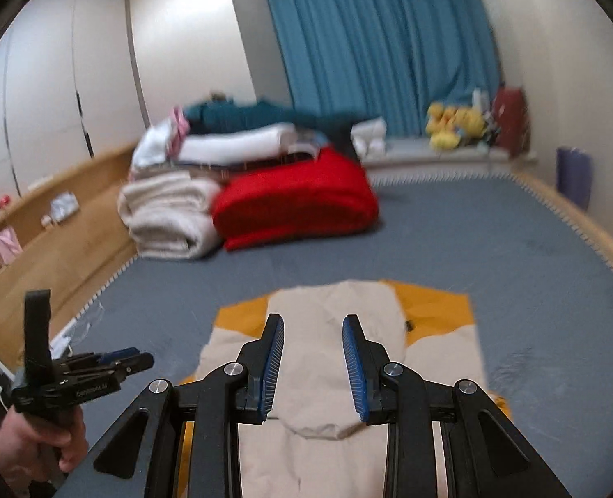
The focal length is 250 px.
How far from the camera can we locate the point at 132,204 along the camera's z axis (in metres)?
0.972

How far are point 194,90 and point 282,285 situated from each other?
4.054ft

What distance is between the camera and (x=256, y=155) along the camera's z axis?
835 millimetres

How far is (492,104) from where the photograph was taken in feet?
3.350

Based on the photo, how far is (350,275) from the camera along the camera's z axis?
660 millimetres

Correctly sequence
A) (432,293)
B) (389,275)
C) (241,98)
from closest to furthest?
(432,293) → (389,275) → (241,98)

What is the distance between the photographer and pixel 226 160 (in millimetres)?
869

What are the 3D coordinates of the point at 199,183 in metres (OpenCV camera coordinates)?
(-0.410, -0.252, 0.887)

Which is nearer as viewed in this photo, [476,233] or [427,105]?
[476,233]

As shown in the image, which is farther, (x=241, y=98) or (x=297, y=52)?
(x=297, y=52)

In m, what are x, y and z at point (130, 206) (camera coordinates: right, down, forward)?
(-0.837, -0.207, 0.980)

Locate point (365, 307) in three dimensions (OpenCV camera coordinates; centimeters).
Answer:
(11.9, 11.8, 48.9)

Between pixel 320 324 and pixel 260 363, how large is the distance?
1.371 feet

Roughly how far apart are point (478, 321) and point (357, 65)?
1.801 metres

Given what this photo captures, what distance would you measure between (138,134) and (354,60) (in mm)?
1552

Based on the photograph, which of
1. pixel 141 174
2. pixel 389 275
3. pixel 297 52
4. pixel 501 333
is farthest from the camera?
pixel 297 52

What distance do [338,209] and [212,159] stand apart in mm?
519

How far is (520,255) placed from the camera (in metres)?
0.520

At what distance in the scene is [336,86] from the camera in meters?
1.569

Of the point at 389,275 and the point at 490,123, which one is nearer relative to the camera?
the point at 389,275

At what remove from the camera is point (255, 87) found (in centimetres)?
111.3

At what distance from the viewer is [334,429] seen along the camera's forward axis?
0.295 meters

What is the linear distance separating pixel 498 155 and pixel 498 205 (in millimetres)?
422
